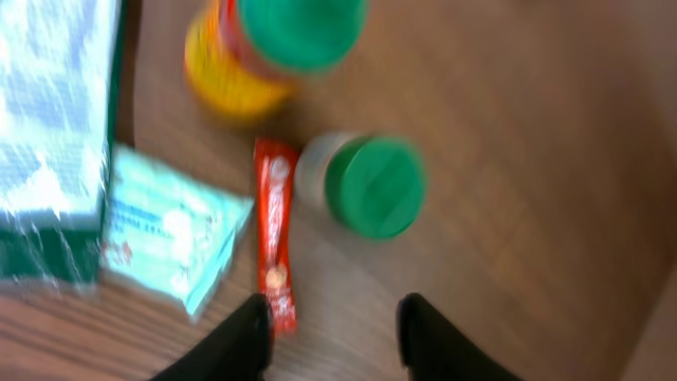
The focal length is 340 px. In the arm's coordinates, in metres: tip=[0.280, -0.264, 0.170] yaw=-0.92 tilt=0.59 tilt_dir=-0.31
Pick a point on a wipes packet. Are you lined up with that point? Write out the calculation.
Wipes packet: at (175, 222)
Spot straight below the gripper: (226, 213)
Error right in the image ≈ -0.032 m
Error up in the image ≈ -0.003 m
Image right, in the arm's axes = (cos(yaw), sin(yaw)) = (cos(-0.92), sin(-0.92)) = (0.606, -0.796)
Image up, in the arm's axes = (-sin(yaw), cos(yaw)) = (0.796, 0.606)
Move = error right × image right + error up × image up = -0.032 × (0.606, -0.796) + (-0.003) × (0.796, 0.606) = (-0.022, 0.024) m
Goal = tip + move = (0.280, -0.264) + (-0.022, 0.024) = (0.258, -0.240) m
Length of the move = √((-0.022)² + 0.024²) = 0.033 m
Lined up (within 0.02 m)? 0.033 ≥ 0.02, so no
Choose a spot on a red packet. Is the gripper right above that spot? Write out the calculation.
Red packet: at (276, 158)
Spot straight below the gripper: (226, 213)
Error right in the image ≈ 0.039 m
Error up in the image ≈ 0.037 m
Image right, in the arm's axes = (cos(yaw), sin(yaw)) = (cos(-0.92), sin(-0.92)) = (0.606, -0.796)
Image up, in the arm's axes = (-sin(yaw), cos(yaw)) = (0.796, 0.606)
Move = error right × image right + error up × image up = 0.039 × (0.606, -0.796) + 0.037 × (0.796, 0.606) = (0.053, -0.009) m
Goal = tip + move = (0.280, -0.264) + (0.053, -0.009) = (0.333, -0.273) m
Length of the move = √(0.053² + (-0.009)²) = 0.054 m
Lined up (within 0.02 m)? 0.054 ≥ 0.02, so no
